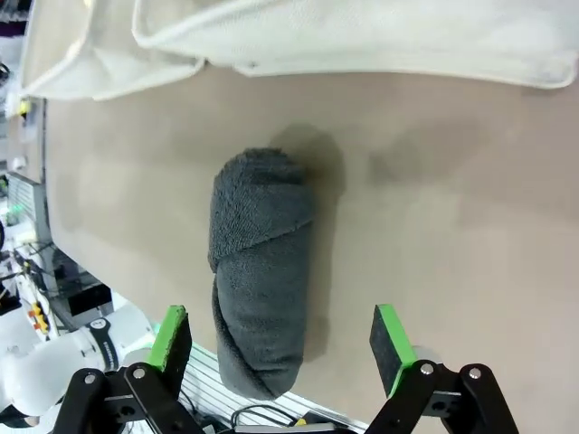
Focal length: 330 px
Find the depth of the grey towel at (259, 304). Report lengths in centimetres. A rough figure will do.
The depth is 23 centimetres.
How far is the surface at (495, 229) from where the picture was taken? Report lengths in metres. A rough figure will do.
About 0.19 metres from the camera.
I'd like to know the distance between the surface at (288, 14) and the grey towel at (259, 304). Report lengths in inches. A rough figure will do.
Close to 7 inches.
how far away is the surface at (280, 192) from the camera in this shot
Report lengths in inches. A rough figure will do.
It's roughly 8 inches from the lens.
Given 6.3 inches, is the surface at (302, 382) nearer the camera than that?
no
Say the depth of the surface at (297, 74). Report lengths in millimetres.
246 millimetres.
